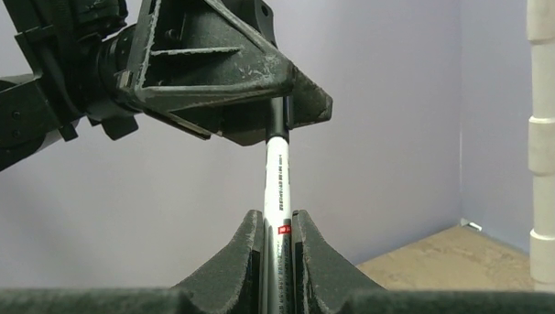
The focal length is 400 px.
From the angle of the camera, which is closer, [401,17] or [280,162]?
[280,162]

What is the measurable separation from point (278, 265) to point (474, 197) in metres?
0.88

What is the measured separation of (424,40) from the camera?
796mm

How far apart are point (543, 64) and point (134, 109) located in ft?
1.37

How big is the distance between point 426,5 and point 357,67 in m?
0.19

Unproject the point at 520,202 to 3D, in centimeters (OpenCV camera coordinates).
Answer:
(48.0, 9.0, 77.0)

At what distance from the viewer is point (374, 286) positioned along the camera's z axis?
0.263ft

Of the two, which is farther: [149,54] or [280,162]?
[149,54]

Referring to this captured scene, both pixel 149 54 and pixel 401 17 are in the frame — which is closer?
pixel 149 54

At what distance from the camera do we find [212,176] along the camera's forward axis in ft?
2.27

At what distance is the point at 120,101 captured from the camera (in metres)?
0.27

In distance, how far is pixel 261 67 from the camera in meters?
0.18

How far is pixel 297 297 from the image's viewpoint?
0.374ft

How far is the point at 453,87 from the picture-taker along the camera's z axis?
846 mm

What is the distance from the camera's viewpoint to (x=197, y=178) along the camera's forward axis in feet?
2.24

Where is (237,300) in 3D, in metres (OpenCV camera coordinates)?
(-0.007, 0.025, 0.069)

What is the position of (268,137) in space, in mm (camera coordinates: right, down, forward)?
(-4, -8, 178)

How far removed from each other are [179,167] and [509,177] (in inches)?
25.12

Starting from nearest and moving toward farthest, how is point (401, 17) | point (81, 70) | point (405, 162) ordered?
1. point (81, 70)
2. point (401, 17)
3. point (405, 162)

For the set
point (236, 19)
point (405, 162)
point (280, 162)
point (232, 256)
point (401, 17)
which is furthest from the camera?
point (405, 162)

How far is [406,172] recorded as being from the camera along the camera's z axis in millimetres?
844

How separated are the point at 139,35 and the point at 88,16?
6.7 centimetres

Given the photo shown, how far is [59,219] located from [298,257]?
2.000 ft
